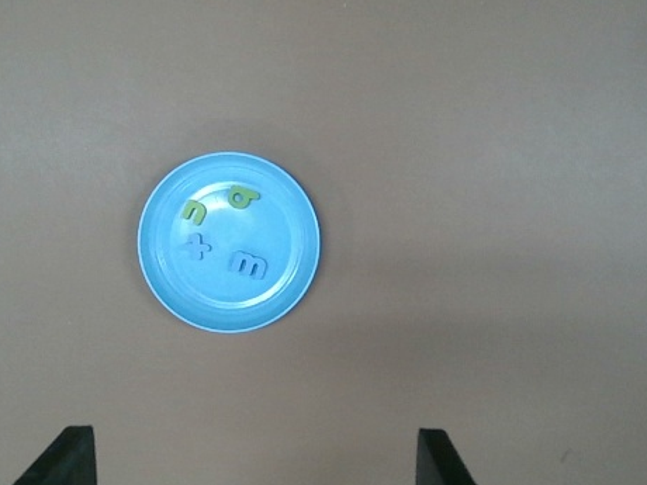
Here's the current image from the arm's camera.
Need depth of the surface at (267, 190) from the camera. Measure in millimetres.
Answer: 612
From where this photo was taken, how far away is the surface at (92, 42), in millimetres?
Answer: 583
depth of the surface at (547, 69)
Measure in millimetres.
Answer: 641
